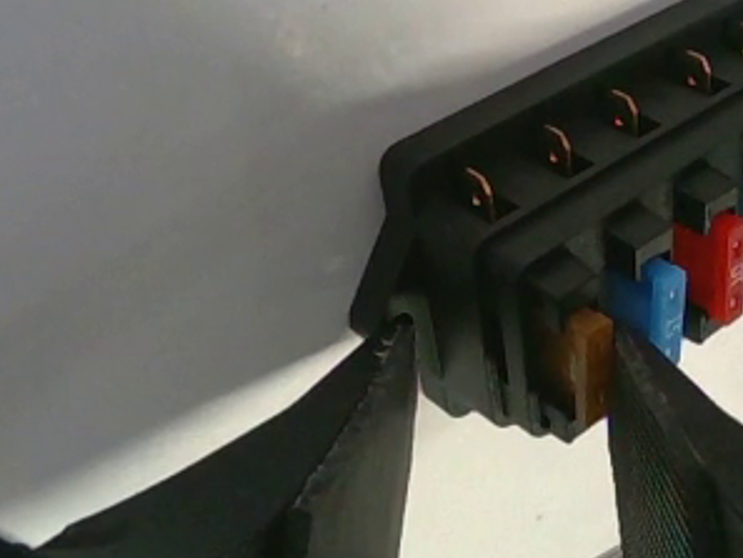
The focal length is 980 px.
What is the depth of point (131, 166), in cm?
12.0
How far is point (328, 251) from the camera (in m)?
0.147
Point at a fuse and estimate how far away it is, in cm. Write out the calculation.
Pixel: (714, 258)
Edges: (711, 221), (711, 319)
Apparent size = 319 − 221 = 98 px
Actual size ≈ 1.6 cm
Depth = focal length × actual size / apparent size = 980 × 1.6 / 98 = 16.0 cm
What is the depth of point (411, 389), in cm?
14.5
